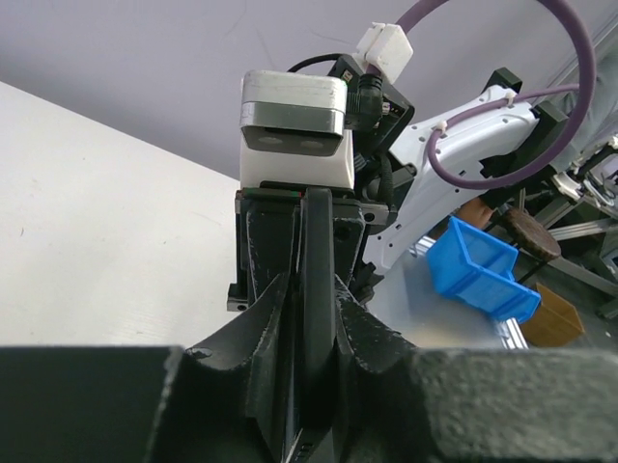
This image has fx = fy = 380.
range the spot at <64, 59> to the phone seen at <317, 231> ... 0.756 metres
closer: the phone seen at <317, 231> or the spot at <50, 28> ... The phone seen at <317, 231>
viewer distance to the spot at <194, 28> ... 0.619 metres
